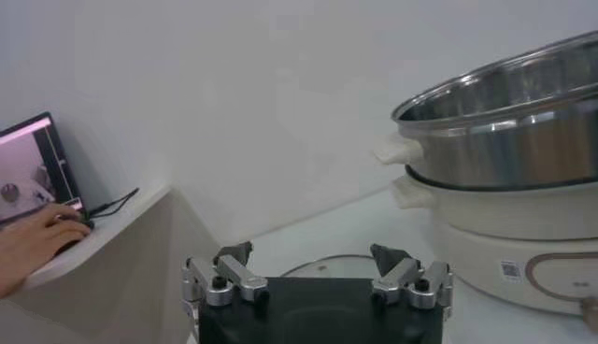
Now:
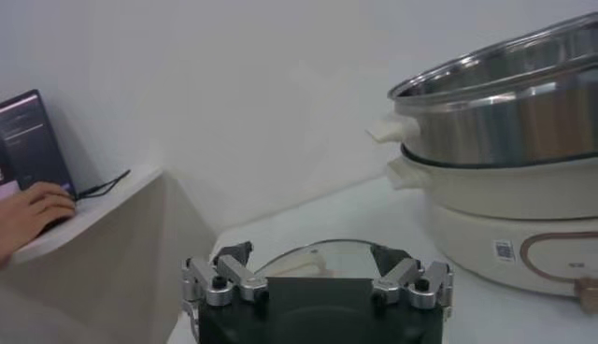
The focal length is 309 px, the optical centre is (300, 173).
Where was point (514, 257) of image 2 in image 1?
[519, 276]
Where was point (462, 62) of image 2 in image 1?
[462, 80]
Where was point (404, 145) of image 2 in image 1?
[408, 166]
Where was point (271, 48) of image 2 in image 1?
[275, 67]
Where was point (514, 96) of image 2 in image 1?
[514, 124]
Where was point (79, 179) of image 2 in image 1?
[90, 198]
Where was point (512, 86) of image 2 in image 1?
[512, 114]
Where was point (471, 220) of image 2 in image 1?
[476, 239]
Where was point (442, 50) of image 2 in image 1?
[442, 66]
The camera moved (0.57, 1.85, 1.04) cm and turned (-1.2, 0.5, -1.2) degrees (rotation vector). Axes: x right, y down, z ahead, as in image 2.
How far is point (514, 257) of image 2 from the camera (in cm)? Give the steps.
Match in image 1: (519, 276)
Lens distortion: small
With the camera's turn undone = (519, 276) rotated by (1.2, -0.5, 1.2) degrees = (511, 273)
Shift in y = 273 − 257 = 16 px
Pixels from centre = 273 − 173 = 100 px
Depth = (focal length × move down − pixels from centre × move ahead) / shift = (309 × 1.85 − 100 × 1.04) / 16 = (571.65 − 104) / 16 = 467.65 / 16 = 29.2 cm
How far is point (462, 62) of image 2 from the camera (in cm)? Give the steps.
Match in image 1: (462, 80)
Lens distortion: small
With the camera's turn undone = (462, 80) rotated by (1.2, -0.5, 1.2) degrees = (462, 77)
Shift in y = 77 − 62 = 15 px
Pixels from centre = 77 − 173 = -96 px
Depth = (focal length × move down − pixels from centre × move ahead) / shift = (309 × 1.85 − (-96) × 1.04) / 15 = (571.65 − (-99.84)) / 15 = 671.49 / 15 = 44.8 cm
